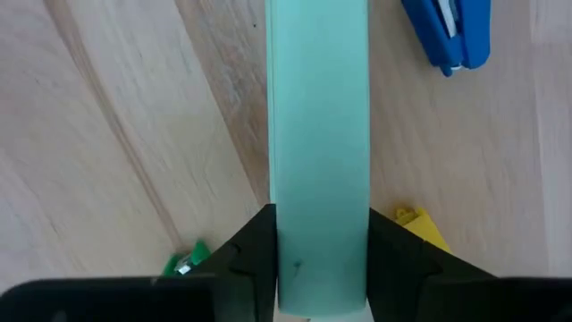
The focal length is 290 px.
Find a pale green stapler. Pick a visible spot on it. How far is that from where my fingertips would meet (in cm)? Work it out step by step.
Where the fingertips would meet: pixel (315, 214), depth: about 11.0 cm
Pale green stapler: pixel (318, 153), depth: about 8.3 cm
Ahead = object depth - fingertip depth = 8.3 - 11.0 = -2.7 cm
Right of the fingertips: about -0.1 cm
Down from the fingertips: about -2.2 cm
Total distance = sqrt(ahead^2 + right^2 + down^2) = sqrt((-2.7)^2 + (-0.1)^2 + (-2.2)^2) = 3.5 cm
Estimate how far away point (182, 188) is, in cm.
13.4
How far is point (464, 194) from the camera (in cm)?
14.6
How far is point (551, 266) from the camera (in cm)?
16.4
